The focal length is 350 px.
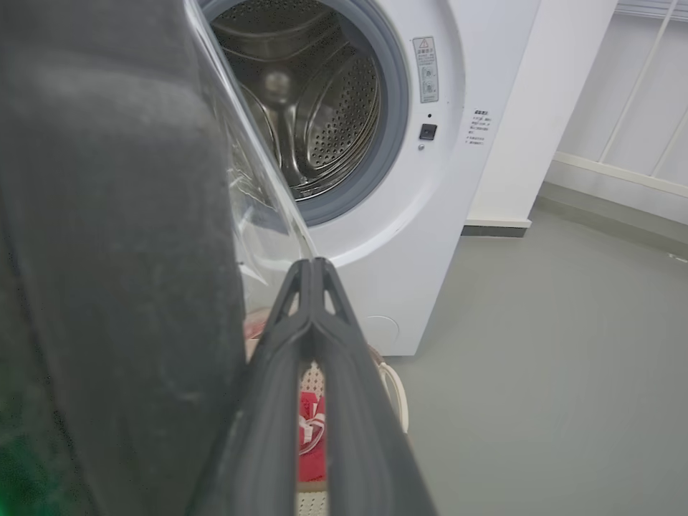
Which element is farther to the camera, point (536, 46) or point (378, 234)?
point (536, 46)

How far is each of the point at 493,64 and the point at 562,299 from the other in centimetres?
84.6

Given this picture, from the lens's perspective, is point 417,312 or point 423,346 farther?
point 423,346

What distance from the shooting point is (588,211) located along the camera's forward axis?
5.532ft

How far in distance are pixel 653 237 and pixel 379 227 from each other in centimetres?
164.7

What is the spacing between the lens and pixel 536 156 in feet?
4.074

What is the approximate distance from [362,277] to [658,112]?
69.91 inches

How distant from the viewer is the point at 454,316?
3.076 ft

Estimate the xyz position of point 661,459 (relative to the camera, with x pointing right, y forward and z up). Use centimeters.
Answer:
(59.2, 66.5, -37.6)

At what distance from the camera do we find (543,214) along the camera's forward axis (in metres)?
1.640

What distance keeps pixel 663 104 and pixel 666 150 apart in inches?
7.93

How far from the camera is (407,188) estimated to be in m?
0.559

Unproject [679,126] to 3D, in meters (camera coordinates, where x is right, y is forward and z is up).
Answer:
(1.427, 1.501, 0.559)

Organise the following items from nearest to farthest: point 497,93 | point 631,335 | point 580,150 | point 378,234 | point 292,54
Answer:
point 497,93, point 378,234, point 292,54, point 631,335, point 580,150

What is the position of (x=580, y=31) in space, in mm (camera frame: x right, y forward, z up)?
(704, 1040, 674)

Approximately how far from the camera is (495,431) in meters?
0.671

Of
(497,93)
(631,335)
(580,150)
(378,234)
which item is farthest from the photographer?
(580,150)

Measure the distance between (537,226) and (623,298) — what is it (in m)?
0.460

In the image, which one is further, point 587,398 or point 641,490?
point 587,398

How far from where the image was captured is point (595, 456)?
655 millimetres

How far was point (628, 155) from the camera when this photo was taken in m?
1.699

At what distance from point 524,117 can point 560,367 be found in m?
0.781

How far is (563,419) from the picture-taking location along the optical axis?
0.716 metres
